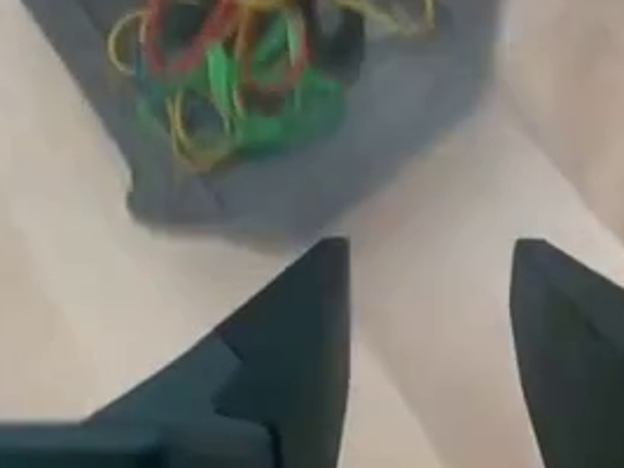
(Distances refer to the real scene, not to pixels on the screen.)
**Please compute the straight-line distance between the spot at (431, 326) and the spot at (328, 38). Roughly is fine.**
11cm

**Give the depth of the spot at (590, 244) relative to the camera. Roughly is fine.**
26cm

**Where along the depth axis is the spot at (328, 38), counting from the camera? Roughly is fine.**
28cm

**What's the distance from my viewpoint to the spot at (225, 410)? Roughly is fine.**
6cm

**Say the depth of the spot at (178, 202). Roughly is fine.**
23cm

